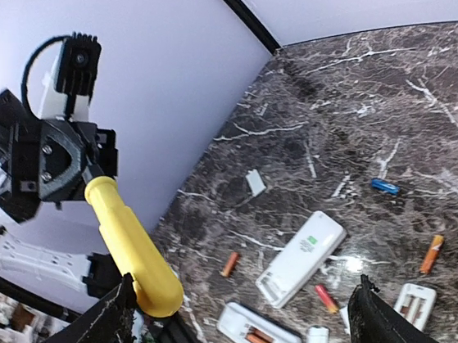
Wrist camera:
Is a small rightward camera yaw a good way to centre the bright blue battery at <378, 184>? Yes
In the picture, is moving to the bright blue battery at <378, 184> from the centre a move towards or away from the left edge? Away from
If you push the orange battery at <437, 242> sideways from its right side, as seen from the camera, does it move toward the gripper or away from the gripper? Toward the gripper
